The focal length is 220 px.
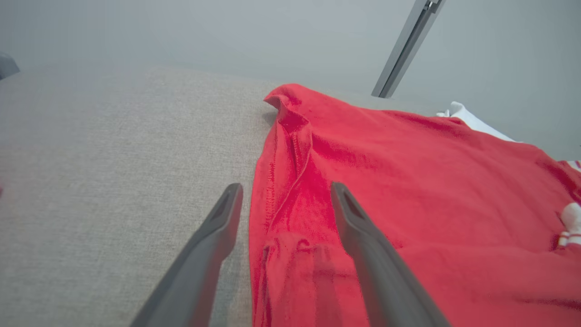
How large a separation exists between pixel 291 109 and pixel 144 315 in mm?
201

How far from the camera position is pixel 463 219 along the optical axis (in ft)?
0.606

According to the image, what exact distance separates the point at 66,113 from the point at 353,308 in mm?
291

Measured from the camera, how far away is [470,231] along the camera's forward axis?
0.178 meters

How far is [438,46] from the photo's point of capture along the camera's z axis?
1.889ft

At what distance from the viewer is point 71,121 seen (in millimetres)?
193

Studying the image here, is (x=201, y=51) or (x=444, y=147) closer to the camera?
(x=444, y=147)

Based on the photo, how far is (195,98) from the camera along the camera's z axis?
0.251 m

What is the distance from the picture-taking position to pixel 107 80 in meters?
0.252

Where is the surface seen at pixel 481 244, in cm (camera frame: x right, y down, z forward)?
(15.1, 5.5, 17.1)

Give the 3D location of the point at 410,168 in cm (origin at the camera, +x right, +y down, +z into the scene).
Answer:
(11.5, -0.6, 21.3)

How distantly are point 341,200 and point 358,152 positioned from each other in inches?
4.88

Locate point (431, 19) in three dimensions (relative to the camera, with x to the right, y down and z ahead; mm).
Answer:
(348, -384, 530)

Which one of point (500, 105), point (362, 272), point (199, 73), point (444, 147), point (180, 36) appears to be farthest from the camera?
point (500, 105)

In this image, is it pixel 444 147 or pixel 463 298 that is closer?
pixel 463 298

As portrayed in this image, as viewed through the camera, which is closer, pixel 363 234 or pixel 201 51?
pixel 363 234

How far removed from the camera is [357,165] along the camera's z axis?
0.203 metres

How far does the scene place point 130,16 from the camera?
46.2cm

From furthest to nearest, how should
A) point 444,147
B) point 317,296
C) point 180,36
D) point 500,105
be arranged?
1. point 500,105
2. point 180,36
3. point 444,147
4. point 317,296

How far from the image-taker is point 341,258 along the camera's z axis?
138 millimetres

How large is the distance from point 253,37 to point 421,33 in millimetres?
426

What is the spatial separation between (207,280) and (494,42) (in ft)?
2.818

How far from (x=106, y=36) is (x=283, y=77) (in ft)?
1.385
